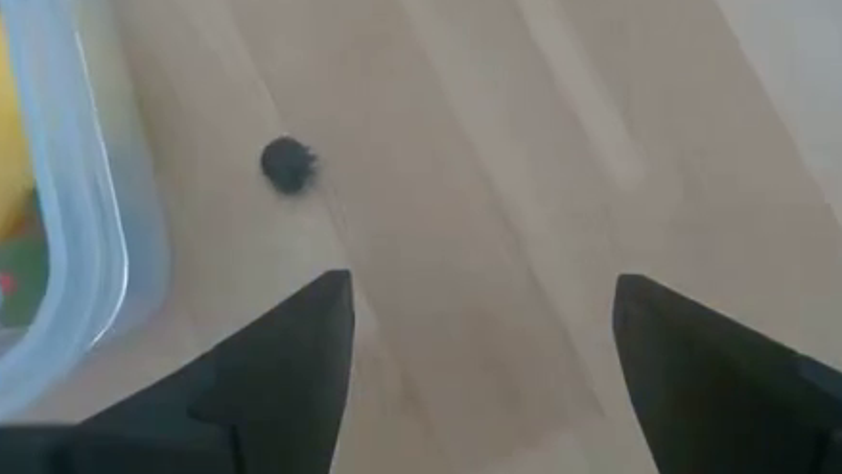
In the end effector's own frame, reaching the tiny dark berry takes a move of 5 centimetres to the left, 0 centimetres up and 8 centimetres forward.
